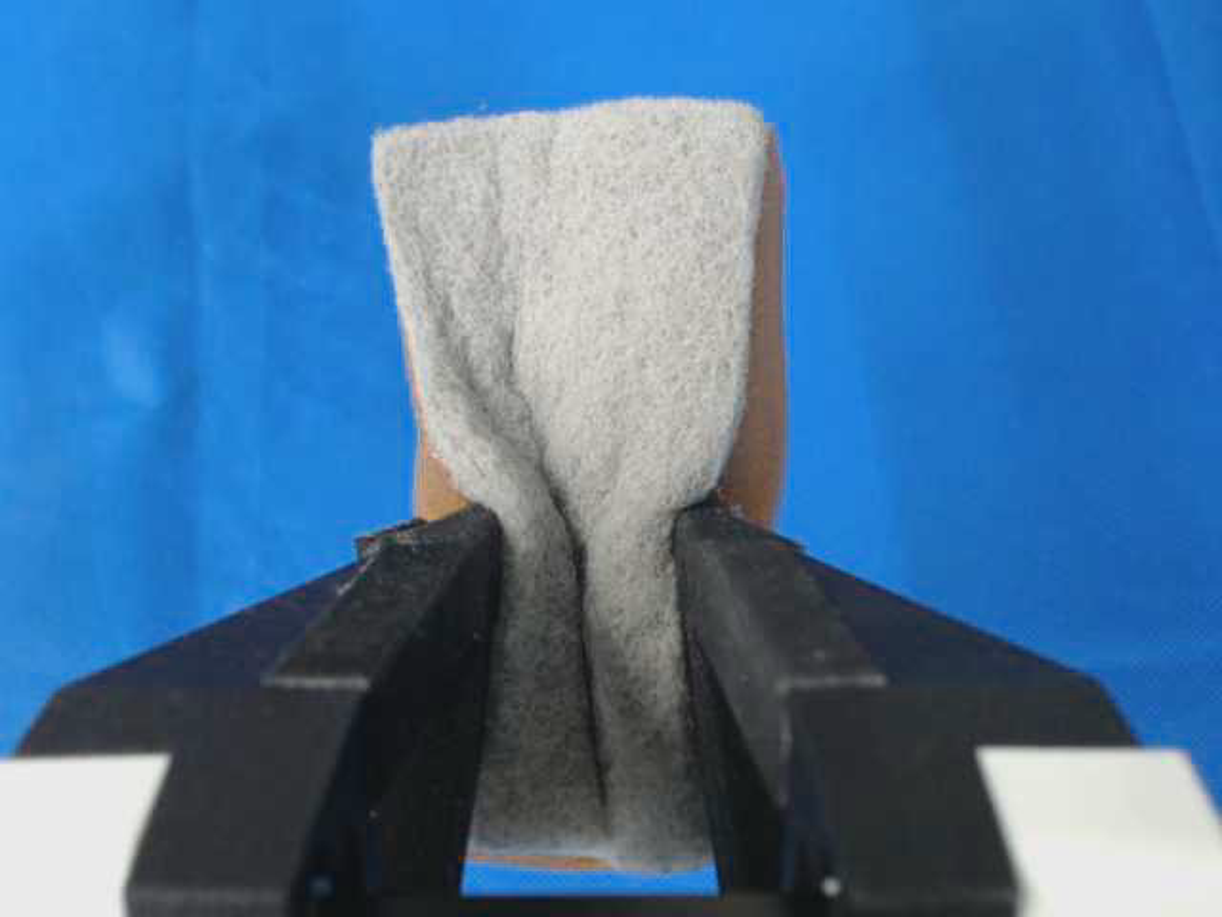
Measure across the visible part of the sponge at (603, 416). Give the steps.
True span ~ 9.8 cm
Endpoints: (569, 111), (654, 871)
Span in pixels = sqrt((654 - 569)**2 + (871 - 111)**2) = 765 px
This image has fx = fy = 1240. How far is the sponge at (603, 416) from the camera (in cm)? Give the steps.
Distance from the camera = focal length * true span / span in pixels = 1240 * 9.8 / 765 = 15.9 cm
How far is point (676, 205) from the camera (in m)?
0.158
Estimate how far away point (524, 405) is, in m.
0.162
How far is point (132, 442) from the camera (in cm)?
33.1
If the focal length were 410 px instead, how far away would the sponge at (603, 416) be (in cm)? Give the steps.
Distance from the camera = focal length * true span / span in pixels = 410 * 9.8 / 765 = 5.3 cm
